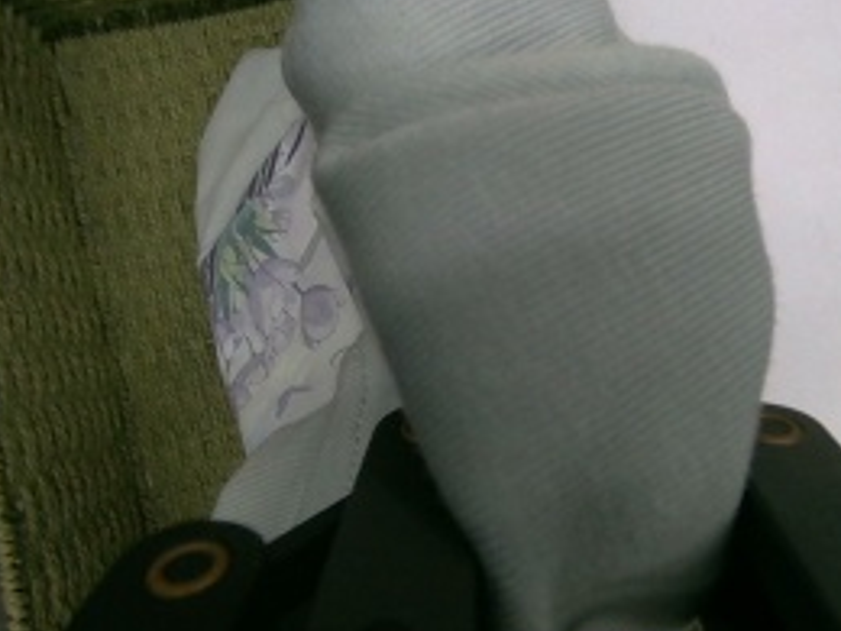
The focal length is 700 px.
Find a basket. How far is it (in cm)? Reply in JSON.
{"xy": [82, 11], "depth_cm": 36.1}
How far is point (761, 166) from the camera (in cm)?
40.1
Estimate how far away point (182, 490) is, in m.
0.372
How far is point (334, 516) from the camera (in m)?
0.079
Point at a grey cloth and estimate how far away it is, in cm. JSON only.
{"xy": [532, 173], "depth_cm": 6.2}
